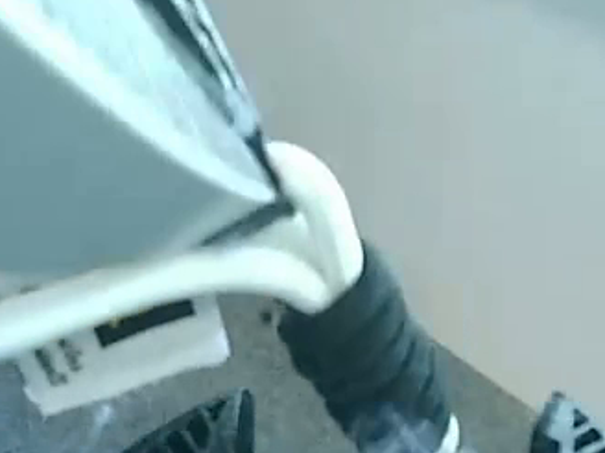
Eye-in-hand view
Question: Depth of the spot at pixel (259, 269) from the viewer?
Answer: 84mm

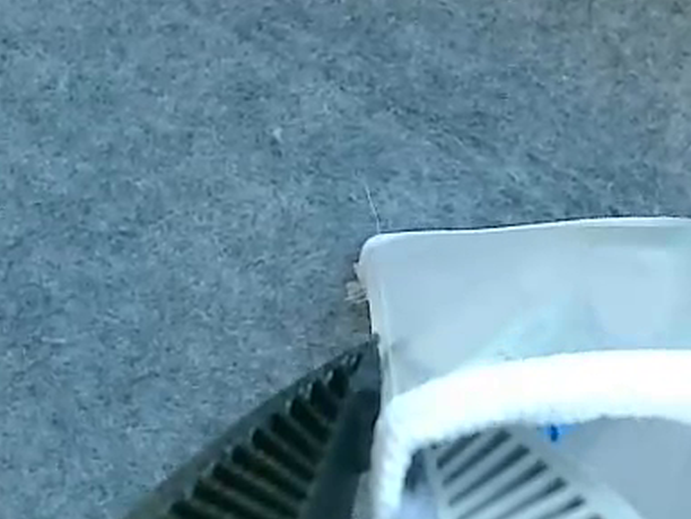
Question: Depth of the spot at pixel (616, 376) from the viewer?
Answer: 104mm

